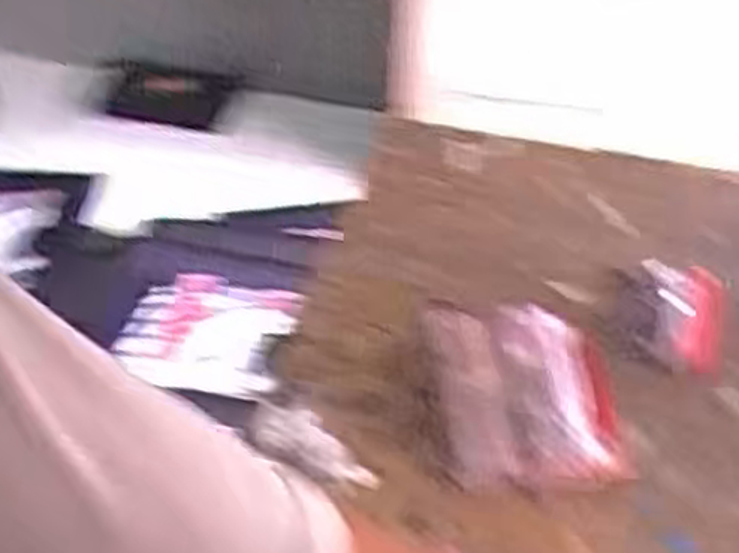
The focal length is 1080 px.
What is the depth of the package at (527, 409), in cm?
68.8
